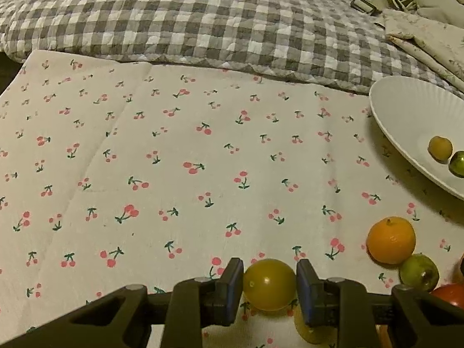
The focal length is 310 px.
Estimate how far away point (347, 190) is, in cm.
25.9
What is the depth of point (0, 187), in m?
0.190
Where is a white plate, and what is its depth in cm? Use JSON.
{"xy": [411, 109], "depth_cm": 34.0}
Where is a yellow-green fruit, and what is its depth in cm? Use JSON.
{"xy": [268, 278], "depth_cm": 15.1}
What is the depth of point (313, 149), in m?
0.280
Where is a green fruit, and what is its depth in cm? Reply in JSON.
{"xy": [417, 272], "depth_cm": 19.1}
